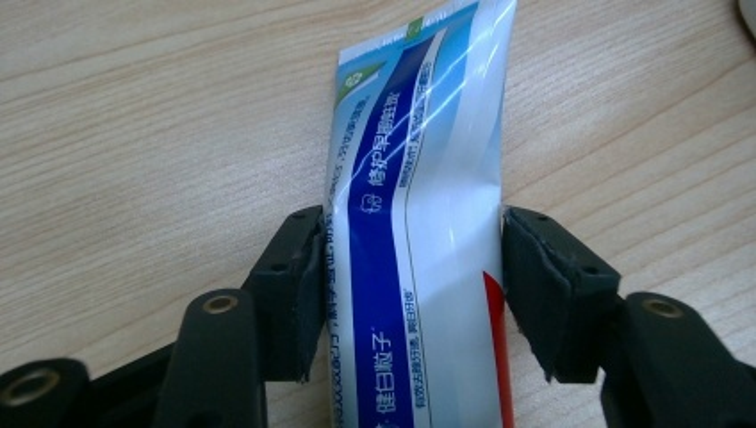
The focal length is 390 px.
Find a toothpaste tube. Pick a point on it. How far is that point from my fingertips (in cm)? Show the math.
Where the fingertips would meet: at (411, 240), depth ≈ 11.4 cm
Toothpaste tube: at (412, 191), depth ≈ 9.2 cm
Forward = object depth − fingertip depth = 9.2 − 11.4 = -2.2 cm
Right of the fingertips ≈ -0.1 cm
Down from the fingertips ≈ -1.3 cm
Distance = √(forward² + right² + down²) = √((-2.2)² + (-0.1)² + (-1.3)²) = 2.6 cm
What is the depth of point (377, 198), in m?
0.09
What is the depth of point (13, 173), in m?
0.12
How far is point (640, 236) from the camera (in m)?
0.12
